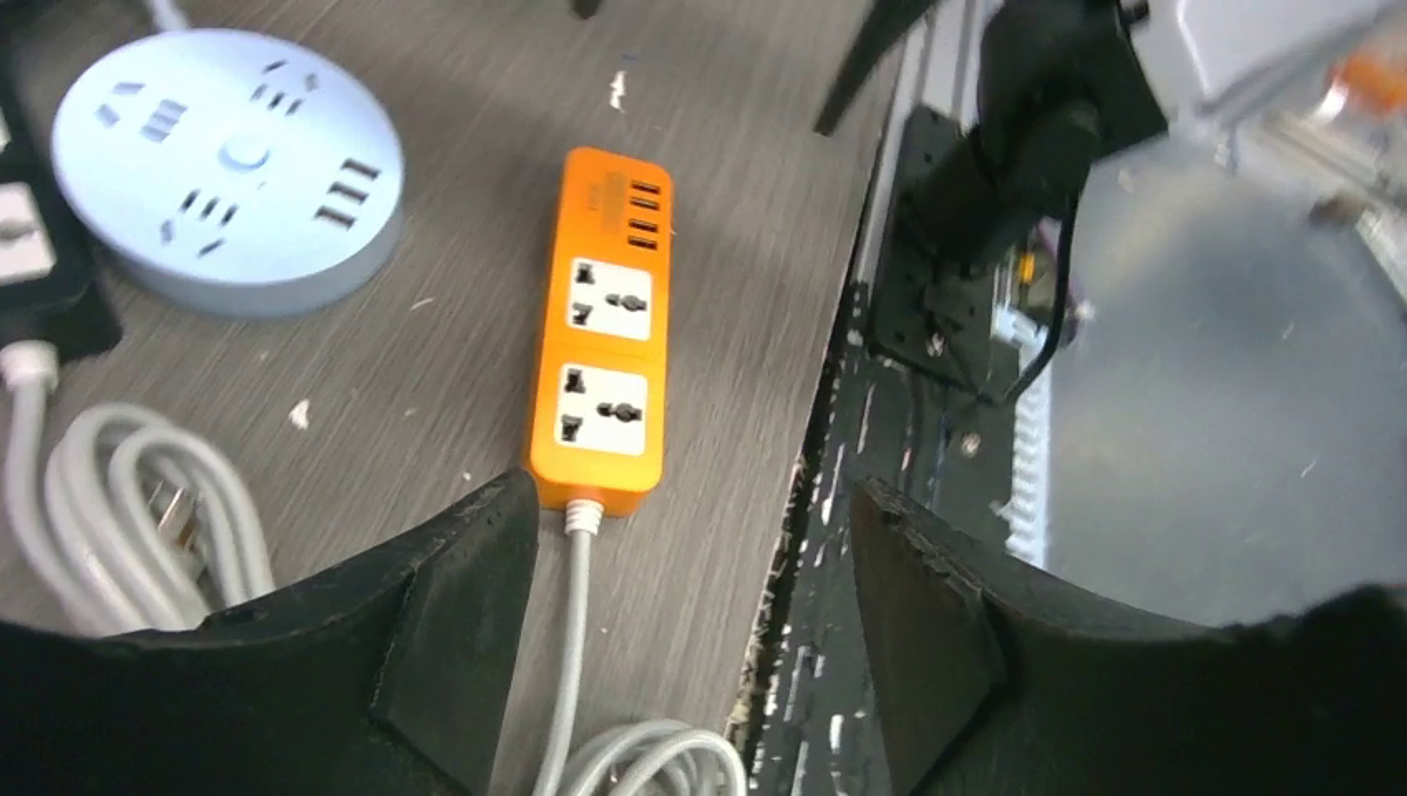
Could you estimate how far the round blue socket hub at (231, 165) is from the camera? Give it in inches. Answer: Approx. 10.0 in
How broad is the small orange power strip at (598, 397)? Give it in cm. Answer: Approx. 4.8 cm
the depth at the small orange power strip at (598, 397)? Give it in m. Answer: Approx. 0.270 m
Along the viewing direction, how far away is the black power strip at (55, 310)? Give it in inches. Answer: Approx. 8.6 in
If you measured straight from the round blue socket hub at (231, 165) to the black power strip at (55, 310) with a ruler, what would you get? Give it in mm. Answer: Approx. 74 mm
